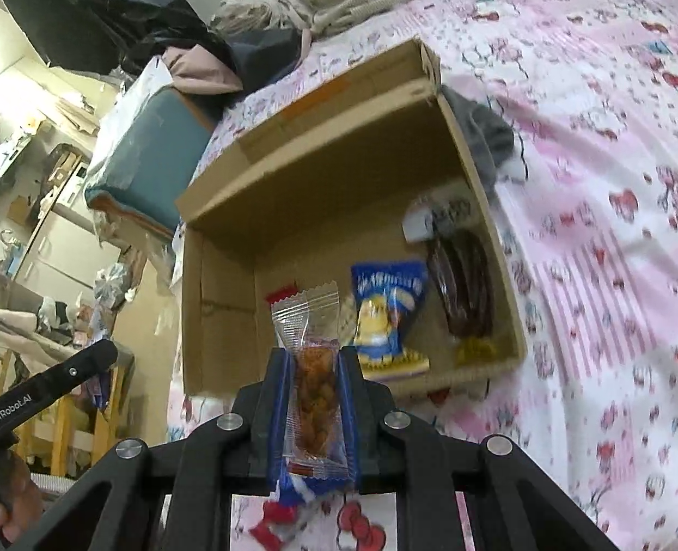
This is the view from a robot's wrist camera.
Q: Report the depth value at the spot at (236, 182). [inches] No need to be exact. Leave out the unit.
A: 13
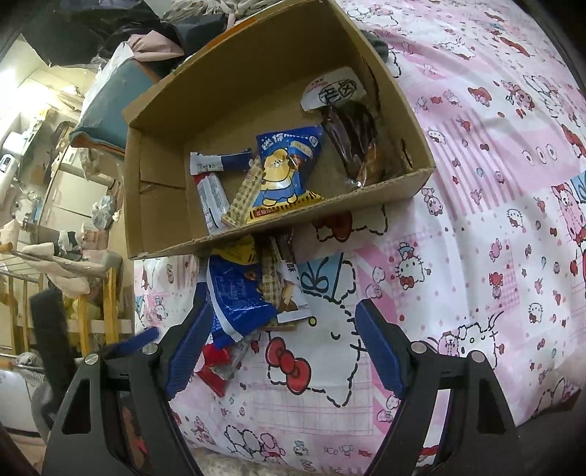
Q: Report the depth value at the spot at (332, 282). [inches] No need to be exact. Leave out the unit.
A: 8
